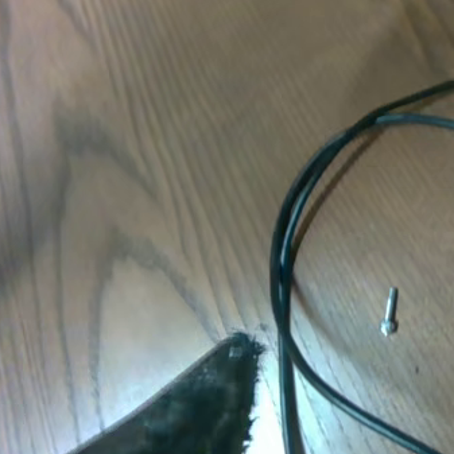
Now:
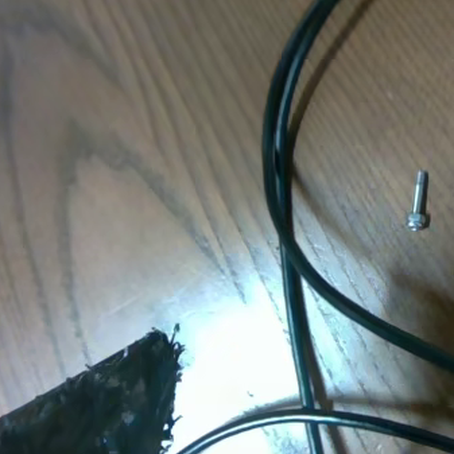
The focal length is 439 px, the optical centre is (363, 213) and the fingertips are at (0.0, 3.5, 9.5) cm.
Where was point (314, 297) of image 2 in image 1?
[303, 385]
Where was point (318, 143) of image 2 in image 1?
[314, 260]
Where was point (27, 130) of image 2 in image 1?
[75, 232]
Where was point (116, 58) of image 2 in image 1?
[157, 180]
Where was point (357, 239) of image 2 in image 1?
[340, 339]
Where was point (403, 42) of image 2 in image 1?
[383, 186]
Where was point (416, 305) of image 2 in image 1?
[384, 395]
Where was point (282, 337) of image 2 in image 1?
[274, 419]
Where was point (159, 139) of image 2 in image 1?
[185, 247]
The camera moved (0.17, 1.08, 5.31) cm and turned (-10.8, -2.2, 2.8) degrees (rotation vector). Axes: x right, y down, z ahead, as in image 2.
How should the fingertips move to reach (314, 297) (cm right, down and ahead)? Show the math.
Same point in image 1: (303, 385)
Lens distortion: small
With the camera's turn undone = (303, 385) rotated by (10.8, 2.2, -2.8) degrees = (329, 297)
Parallax in x = 329 - 314 = 15 px
Pixels from centre = 329 - 363 = -34 px
Depth = (focal length * move right - pixels from centre * move ahead) / parallax = (439 * 0.17 - (-34) * 5.31) / 15 = (74.63 - (-180.54)) / 15 = 255.17 / 15 = 17.0 cm
Right of the camera = (x - centre x) * depth / focal length = (314 - 363) * 17.0 / 439 = -1.9 cm
Down from the camera = (y - centre y) * depth / focal length = (297 - 213) * 17.0 / 439 = 3.3 cm
From the fingertips = (right, down, depth) - fingertips = (-1.9, 3.3, 17.0) - (0.0, 3.5, 9.5) = (-1.9, -0.2, 7.5) cm
Between the fingers? no
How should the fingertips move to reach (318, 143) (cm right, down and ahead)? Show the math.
Same point in image 1: (314, 260)
Lens distortion: small
With the camera's turn undone = (314, 260) rotated by (10.8, 2.2, -2.8) degrees = (331, 179)
Parallax in y = 179 - 143 = 36 px
Pixels from centre = 179 - 213 = -34 px
Depth = (focal length * move down - pixels from centre * move ahead) / parallax = (439 * 1.08 - (-34) * 5.31) / 36 = (474.12 - (-180.54)) / 36 = 654.66 / 36 = 18.2 cm
Right of the camera = (x - centre x) * depth / focal length = (318 - 363) * 18.2 / 439 = -1.9 cm
Down from the camera = (y - centre y) * depth / focal length = (143 - 213) * 18.2 / 439 = -2.9 cm
From the fingertips = (right, down, depth) - fingertips = (-1.9, -2.9, 18.2) - (0.0, 3.5, 9.5) = (-1.9, -6.4, 8.7) cm
Between the fingers? no
